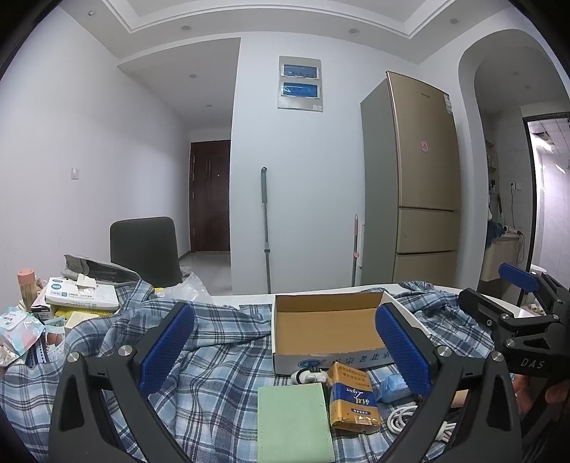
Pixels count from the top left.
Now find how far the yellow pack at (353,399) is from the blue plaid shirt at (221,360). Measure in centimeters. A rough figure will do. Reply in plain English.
Between the blue plaid shirt at (221,360) and the yellow pack at (353,399), the distance is 20 cm.
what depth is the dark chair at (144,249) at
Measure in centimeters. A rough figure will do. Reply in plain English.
From where the picture was taken, the dark chair at (144,249) is about 88 cm away.
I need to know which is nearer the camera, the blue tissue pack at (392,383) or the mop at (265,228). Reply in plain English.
Of the blue tissue pack at (392,383) and the mop at (265,228), the lower depth value goes to the blue tissue pack.
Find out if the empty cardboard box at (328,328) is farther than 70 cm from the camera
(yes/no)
No.
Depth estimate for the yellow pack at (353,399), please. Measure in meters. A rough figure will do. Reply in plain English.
From the viewpoint of this photo, the yellow pack at (353,399) is 0.17 m away.
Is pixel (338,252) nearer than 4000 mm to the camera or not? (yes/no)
Yes.
